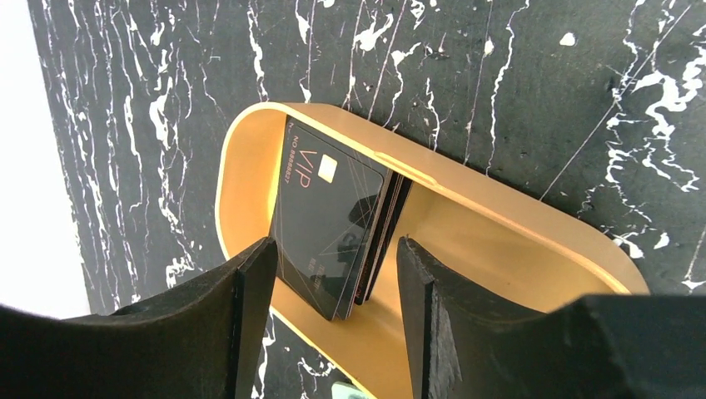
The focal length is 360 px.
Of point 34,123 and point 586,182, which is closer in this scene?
point 586,182

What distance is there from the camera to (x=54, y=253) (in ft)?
1.693

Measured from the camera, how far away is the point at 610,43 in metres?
0.117

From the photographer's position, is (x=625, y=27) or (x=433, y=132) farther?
(x=433, y=132)

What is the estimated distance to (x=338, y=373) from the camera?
23.3 centimetres

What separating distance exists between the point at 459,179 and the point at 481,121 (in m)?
0.033

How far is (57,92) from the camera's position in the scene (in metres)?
0.406

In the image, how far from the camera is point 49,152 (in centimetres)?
46.9

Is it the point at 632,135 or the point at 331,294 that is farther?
the point at 331,294

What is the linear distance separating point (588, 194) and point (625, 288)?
45mm

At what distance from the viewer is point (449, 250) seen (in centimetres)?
16.3

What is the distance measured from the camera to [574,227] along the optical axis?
4.71 inches

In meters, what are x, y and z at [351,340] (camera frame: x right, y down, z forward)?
(-0.001, 0.066, 0.174)

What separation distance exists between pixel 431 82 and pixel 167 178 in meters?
0.245

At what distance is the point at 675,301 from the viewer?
0.033 meters

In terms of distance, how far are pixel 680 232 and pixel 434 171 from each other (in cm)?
8.2

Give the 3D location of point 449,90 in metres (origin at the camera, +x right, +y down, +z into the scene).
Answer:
(0.040, -0.047, 0.151)

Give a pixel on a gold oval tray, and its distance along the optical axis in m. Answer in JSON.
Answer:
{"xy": [516, 224], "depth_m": 0.107}
